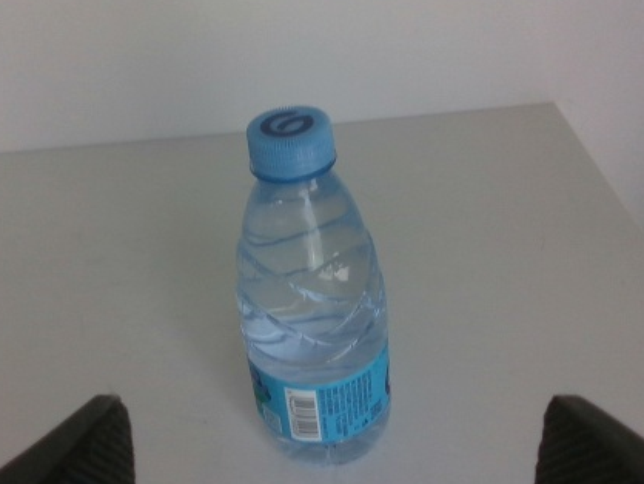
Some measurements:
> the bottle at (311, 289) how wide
6.1 cm, roughly.
